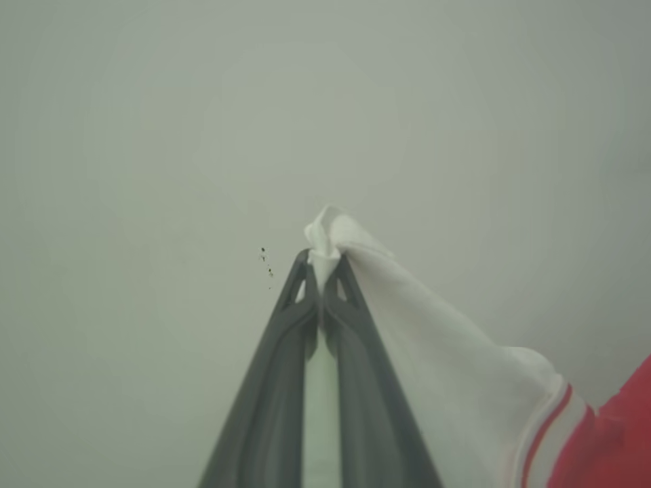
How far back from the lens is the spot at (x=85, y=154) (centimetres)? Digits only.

41.5

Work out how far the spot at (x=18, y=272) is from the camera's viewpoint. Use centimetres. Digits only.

39.9

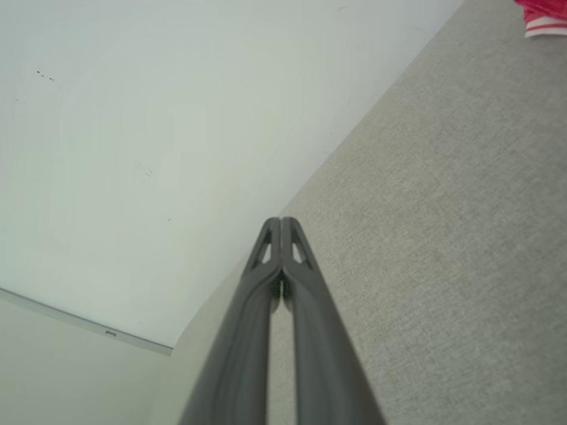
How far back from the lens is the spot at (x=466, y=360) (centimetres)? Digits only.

15.1

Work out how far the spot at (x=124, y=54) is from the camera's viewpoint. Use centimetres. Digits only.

52.5

